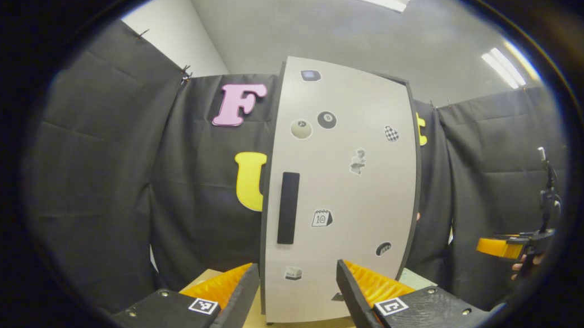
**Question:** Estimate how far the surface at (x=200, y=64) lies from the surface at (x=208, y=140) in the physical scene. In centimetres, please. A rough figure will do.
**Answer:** Just about 135 centimetres.

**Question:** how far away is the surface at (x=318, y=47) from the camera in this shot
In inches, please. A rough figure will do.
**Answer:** Looks like 67 inches.

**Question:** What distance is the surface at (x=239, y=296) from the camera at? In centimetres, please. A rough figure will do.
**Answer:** 8 centimetres, roughly.

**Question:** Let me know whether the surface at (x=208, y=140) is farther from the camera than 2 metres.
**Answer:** No

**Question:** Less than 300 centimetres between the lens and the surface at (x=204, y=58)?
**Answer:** Yes

